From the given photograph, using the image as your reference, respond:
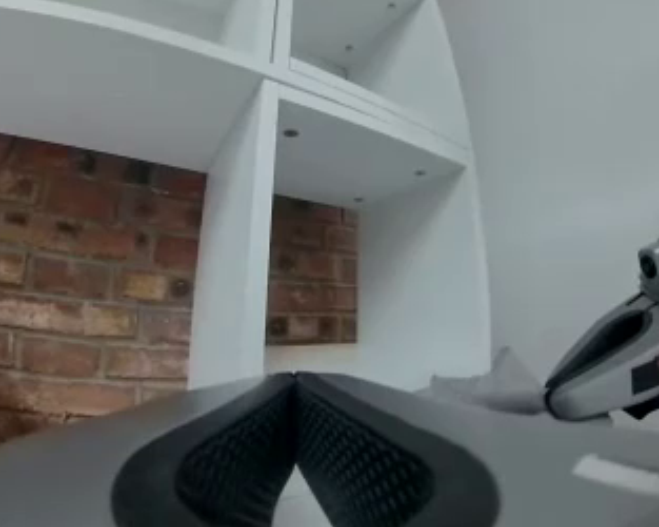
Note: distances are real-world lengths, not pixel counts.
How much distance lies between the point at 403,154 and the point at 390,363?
0.297 m

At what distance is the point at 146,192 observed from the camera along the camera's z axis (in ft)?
1.451

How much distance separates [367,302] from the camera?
526mm

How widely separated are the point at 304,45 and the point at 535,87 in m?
0.561

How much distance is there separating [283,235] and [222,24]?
0.404 meters

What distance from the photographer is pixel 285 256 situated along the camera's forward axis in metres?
0.576

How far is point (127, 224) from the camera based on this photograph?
0.422m

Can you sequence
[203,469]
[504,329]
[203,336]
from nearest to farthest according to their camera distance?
[203,469] < [203,336] < [504,329]

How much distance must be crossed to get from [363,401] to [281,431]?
0.033 meters

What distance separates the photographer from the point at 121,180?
1.377ft

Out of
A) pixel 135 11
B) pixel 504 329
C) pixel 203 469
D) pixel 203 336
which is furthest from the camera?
pixel 504 329

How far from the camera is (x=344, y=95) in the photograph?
27.9 cm

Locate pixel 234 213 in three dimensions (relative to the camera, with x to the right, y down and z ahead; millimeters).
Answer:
(-80, -41, 258)

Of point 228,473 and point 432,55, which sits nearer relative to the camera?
point 228,473

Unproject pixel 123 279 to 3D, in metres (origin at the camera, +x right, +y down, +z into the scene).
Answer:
(-0.301, 0.030, 0.414)

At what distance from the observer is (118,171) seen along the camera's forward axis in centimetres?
41.9

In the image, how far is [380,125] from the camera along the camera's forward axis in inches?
11.78

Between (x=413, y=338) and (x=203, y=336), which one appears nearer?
(x=203, y=336)

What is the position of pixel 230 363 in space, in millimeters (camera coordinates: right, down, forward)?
(-72, 76, 228)

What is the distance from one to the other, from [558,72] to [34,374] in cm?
114.7

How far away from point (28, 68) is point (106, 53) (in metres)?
0.091

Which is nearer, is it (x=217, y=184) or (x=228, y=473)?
(x=228, y=473)

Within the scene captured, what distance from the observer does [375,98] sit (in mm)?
304
